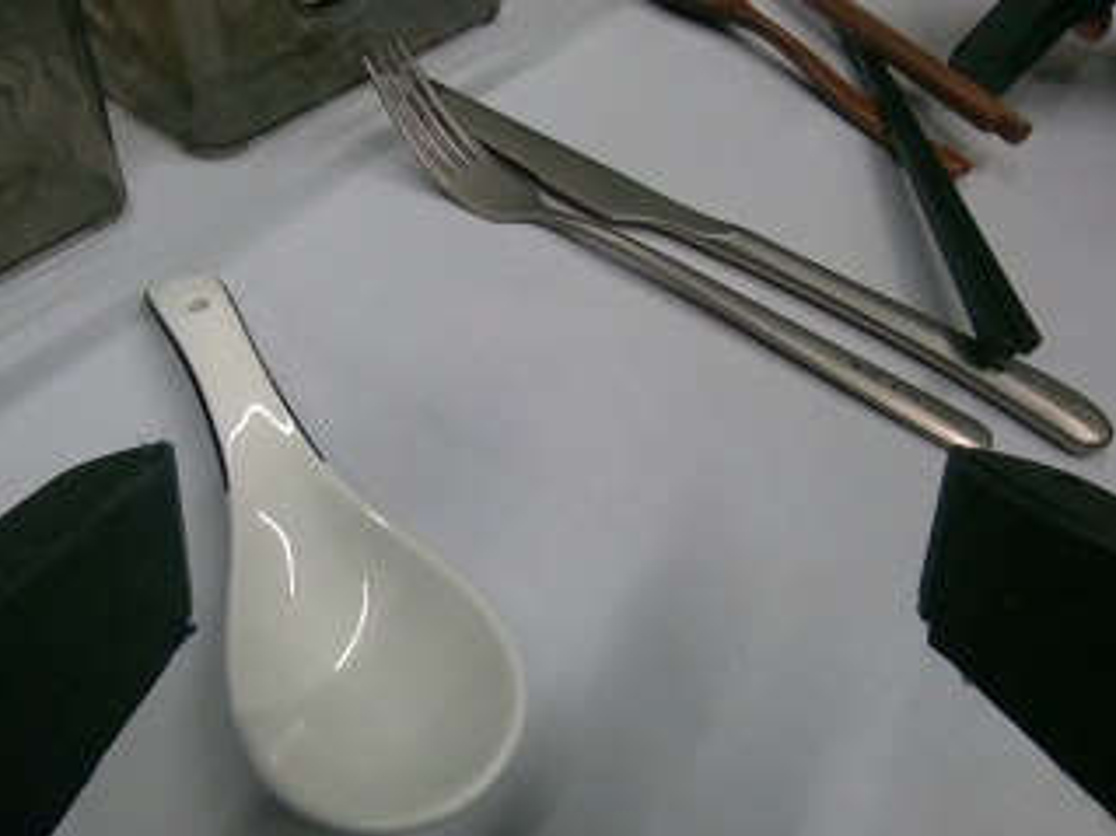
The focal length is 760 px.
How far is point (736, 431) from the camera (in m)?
0.179
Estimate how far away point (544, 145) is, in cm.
23.3
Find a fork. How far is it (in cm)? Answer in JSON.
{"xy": [477, 183], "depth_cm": 22.0}
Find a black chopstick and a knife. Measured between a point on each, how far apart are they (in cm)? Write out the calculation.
Black chopstick: pixel (1009, 337), depth ≈ 19.6 cm
Knife: pixel (1012, 386), depth ≈ 19.4 cm
Offset in the image plane ≈ 1.3 cm
Depth offset = 19.6 - 19.4 = 0.2 cm
Distance = sqrt(offset in the image plane^2 + depth offset^2) = sqrt(1.3^2 + 0.2^2) = 1.3 cm
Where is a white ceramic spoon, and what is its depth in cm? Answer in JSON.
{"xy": [376, 669], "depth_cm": 12.2}
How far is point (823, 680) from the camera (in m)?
0.143
